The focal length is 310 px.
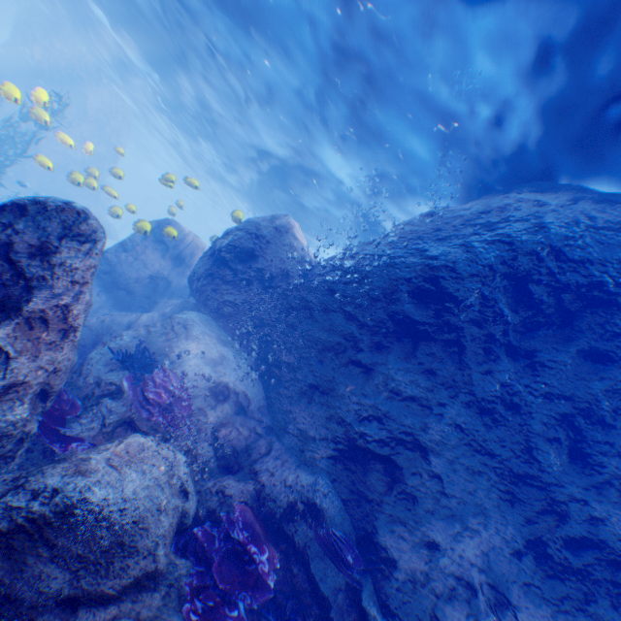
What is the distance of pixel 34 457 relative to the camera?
4238 mm

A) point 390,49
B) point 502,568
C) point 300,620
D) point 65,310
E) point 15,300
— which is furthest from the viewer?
point 390,49

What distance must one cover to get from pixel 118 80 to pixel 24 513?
34174 millimetres

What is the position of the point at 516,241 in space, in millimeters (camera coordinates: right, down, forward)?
(4122, -1387, 6207)

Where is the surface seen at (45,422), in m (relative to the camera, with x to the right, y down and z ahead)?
(-3.82, 1.61, 4.47)

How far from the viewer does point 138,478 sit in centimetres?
374

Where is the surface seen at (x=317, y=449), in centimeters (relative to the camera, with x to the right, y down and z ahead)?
(15, 278, 619)

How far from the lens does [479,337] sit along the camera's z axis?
251 inches

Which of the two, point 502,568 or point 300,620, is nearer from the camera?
point 300,620

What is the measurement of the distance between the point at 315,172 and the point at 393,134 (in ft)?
19.3

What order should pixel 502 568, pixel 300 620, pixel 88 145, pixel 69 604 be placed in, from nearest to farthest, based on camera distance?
pixel 69 604, pixel 300 620, pixel 502 568, pixel 88 145

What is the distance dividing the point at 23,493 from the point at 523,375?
7.77 meters

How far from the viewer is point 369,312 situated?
7.13 metres

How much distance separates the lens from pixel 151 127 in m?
31.0

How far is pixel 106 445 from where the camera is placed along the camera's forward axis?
13.0ft

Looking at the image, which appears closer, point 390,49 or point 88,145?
point 390,49

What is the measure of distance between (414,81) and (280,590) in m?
11.1

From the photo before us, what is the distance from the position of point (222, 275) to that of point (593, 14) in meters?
8.61

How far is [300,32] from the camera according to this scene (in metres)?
9.18

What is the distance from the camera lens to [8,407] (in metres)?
3.56

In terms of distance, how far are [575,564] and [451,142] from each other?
928cm

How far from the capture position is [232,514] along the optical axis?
4.82m

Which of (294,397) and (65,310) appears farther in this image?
(294,397)
